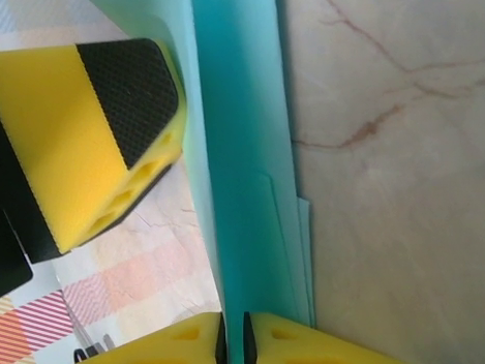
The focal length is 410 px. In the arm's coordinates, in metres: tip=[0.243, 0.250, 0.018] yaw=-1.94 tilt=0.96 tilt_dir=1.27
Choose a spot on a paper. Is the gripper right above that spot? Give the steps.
Paper: pixel (239, 137)
Spot straight below the gripper: (235, 332)
Gap right in the image ≈ -0.007 m
Gap up in the image ≈ 0.045 m
Image right, in the arm's axes = (cos(yaw), sin(yaw)) = (cos(-1.94), sin(-1.94)) = (-0.361, -0.933)
Image up, in the arm's axes = (-sin(yaw), cos(yaw)) = (0.933, -0.361)
Move = gap right × image right + gap up × image up = -0.007 × (-0.361, -0.933) + 0.045 × (0.933, -0.361) = (0.045, -0.010) m
Goal = tip + move = (0.243, 0.250) + (0.045, -0.010) = (0.288, 0.240) m
Length of the move = √(0.045² + (-0.010)²) = 0.046 m
Lined up (within 0.02 m)? 0.046 ≥ 0.02, so no
